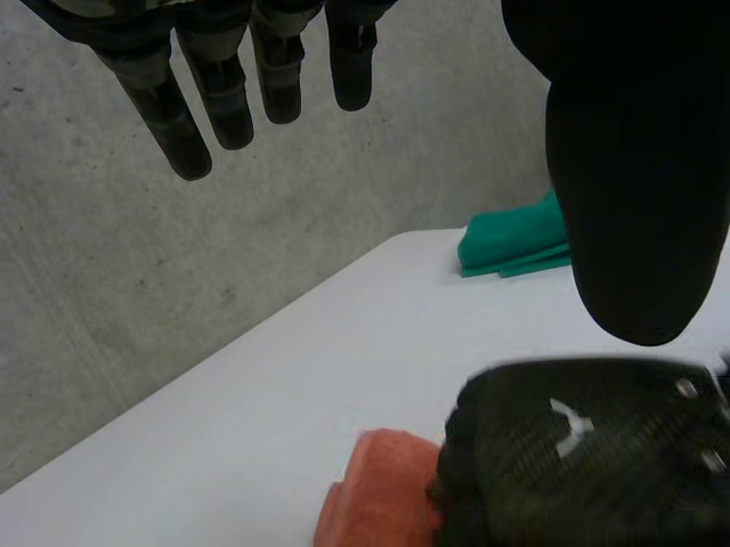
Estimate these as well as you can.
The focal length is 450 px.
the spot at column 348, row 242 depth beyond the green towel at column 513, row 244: 313 millimetres
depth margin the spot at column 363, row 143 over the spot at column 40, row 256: 396 millimetres
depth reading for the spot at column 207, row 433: 503 millimetres
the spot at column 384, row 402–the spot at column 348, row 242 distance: 518 millimetres
